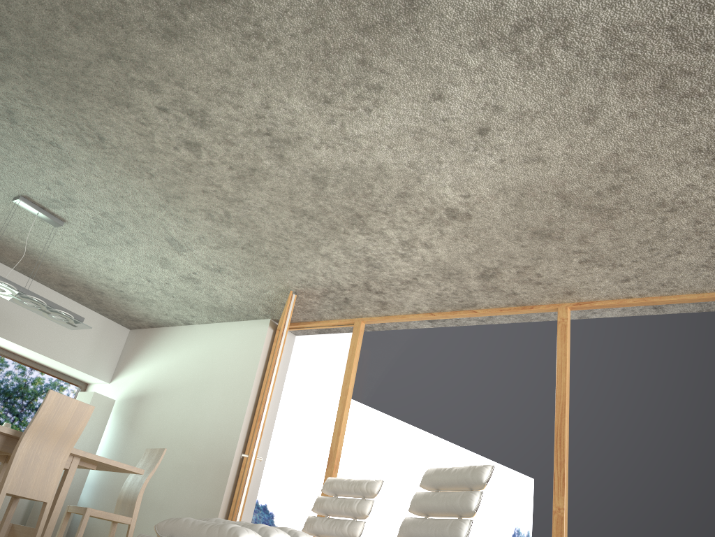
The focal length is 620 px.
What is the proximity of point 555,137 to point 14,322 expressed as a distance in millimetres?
5572

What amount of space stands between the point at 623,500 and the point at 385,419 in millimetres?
1902

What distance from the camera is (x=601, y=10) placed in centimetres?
250

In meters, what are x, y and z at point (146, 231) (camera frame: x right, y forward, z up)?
(-1.70, 4.98, 0.15)

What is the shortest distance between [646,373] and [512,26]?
108 inches

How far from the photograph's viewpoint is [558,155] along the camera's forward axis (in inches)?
130

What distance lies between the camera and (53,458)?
4.00 metres

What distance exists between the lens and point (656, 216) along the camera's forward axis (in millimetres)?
3621

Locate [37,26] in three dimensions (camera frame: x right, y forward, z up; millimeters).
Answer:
(-1634, 3158, 1140)

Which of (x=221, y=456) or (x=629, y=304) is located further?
(x=221, y=456)

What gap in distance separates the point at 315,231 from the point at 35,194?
2.22m

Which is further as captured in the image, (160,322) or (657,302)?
(160,322)

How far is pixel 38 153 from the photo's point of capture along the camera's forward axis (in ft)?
13.9

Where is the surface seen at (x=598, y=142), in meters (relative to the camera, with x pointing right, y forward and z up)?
(1.24, 3.17, 0.55)

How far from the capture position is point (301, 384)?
2193 cm

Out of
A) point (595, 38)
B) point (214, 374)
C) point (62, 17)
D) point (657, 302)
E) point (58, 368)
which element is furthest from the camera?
point (58, 368)

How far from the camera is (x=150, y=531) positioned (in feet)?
18.5

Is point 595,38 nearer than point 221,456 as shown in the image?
Yes

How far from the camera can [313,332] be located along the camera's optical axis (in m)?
6.33

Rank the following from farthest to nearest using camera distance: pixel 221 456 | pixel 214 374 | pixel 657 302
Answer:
pixel 214 374 → pixel 221 456 → pixel 657 302

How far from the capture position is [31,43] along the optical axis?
3.28 m

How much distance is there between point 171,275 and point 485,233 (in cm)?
304

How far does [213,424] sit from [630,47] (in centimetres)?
485
